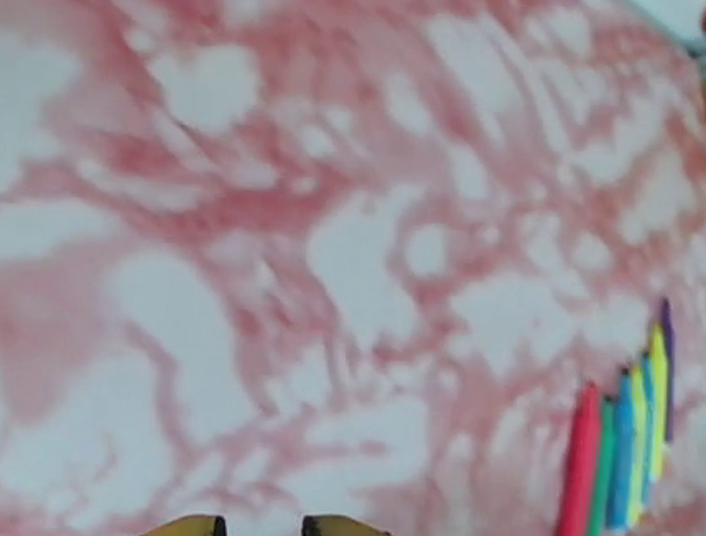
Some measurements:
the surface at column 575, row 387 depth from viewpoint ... 43.2 centimetres
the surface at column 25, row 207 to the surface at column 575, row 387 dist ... 34.8 centimetres
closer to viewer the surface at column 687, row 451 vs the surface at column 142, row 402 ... the surface at column 142, row 402
